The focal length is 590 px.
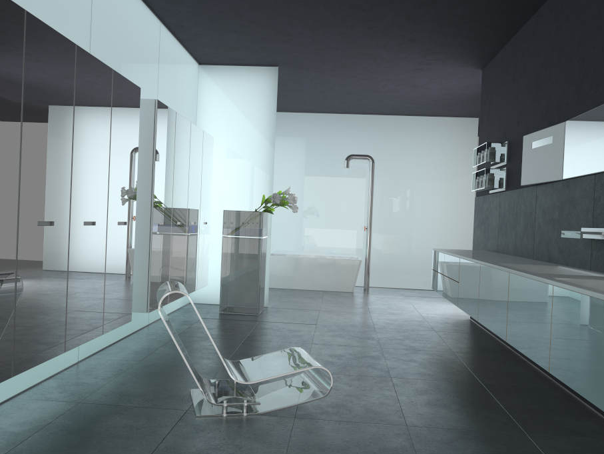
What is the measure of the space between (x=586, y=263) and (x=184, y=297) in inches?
234

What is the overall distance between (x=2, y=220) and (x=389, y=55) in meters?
6.32

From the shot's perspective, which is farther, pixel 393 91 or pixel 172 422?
pixel 393 91

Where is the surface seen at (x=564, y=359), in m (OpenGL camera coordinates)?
(1.49, -0.75, -3.38)

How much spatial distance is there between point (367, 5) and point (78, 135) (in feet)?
12.2

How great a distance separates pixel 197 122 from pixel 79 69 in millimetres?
5079

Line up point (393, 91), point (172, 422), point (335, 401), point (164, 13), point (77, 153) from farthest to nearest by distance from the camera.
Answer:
point (393, 91), point (164, 13), point (335, 401), point (77, 153), point (172, 422)

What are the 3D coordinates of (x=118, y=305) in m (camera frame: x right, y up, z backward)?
(-1.63, -0.70, -5.24)

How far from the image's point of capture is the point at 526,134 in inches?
264

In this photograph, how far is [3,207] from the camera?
11.1 feet

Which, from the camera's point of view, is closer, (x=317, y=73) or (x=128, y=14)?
(x=128, y=14)

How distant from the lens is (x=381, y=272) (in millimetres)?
12962

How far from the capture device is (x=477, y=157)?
8.08 m

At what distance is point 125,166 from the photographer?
5.26 metres

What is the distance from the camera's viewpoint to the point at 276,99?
9.24m

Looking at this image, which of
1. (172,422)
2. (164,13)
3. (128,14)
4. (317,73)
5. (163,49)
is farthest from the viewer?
(317,73)

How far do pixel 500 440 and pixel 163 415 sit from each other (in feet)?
7.45

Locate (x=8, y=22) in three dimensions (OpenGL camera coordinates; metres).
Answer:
(-1.67, 1.17, -3.35)

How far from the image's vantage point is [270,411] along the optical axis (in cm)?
417

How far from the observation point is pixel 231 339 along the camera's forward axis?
6750 millimetres

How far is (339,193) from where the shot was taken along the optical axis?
42.7 feet

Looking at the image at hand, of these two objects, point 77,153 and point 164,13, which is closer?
point 77,153

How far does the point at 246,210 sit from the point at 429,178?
5.19m
